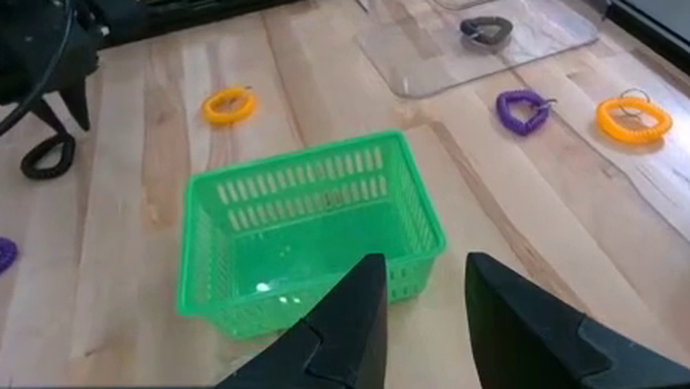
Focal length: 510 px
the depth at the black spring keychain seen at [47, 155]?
0.494 metres
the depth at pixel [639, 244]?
0.325 metres
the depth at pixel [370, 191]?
0.381 metres
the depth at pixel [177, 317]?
0.346 metres
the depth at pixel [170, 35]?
0.636 metres
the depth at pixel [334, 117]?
0.472 metres
